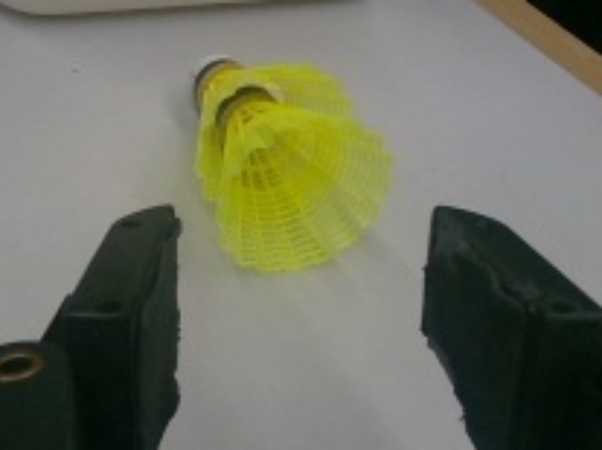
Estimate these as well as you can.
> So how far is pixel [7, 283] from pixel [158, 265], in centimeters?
~13.8 cm
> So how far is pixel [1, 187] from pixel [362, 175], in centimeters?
~13.3 cm
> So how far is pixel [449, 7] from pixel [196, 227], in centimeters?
~27.9 cm
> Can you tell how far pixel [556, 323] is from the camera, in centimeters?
~7.3 cm
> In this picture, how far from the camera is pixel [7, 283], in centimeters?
~19.9 cm
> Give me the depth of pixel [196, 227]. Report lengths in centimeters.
~23.8 cm
